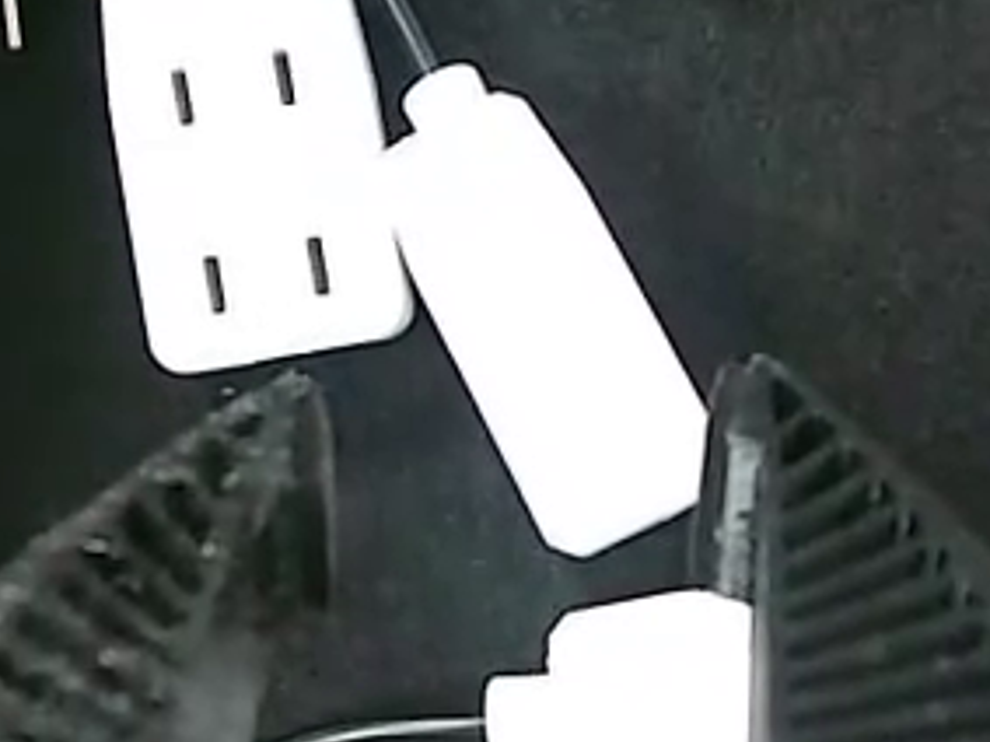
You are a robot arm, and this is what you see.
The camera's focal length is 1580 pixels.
1. What distance is the oblong white plug from the camera at? (Unit: inches) Tell me briefly.
That's 6.5 inches.
2. Does the oblong white plug stretch wider than 0.4 inches?
Yes.
3. From the image, estimate how long the oblong white plug really is. (Unit: inches) Tell me briefly.
I'd put the oblong white plug at 2.2 inches.
